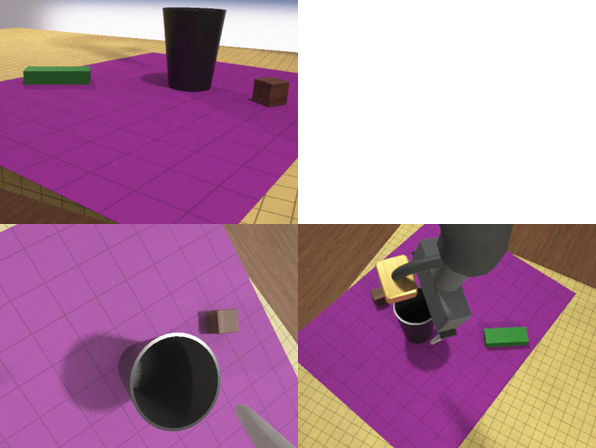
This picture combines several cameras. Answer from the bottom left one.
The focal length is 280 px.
Between pixel column 290, row 430 and the cup at column 171, row 380, the distance is 23.9 cm.
The distance between the camera and pixel column 3, row 364 comes out to 31.3 cm.
Depth-wise, pixel column 252, row 245 exceeds the block at column 221, row 321 by 101.0 cm.
From the camera's viewpoint, the farther of pixel column 94, row 420 and pixel column 246, row 237 is pixel column 246, row 237.
The front-to-back separation from the cup at column 171, row 380 back to pixel column 290, row 430 is 10.1 cm.
From the lens, pixel column 55, row 424 is about 33.3 cm away.
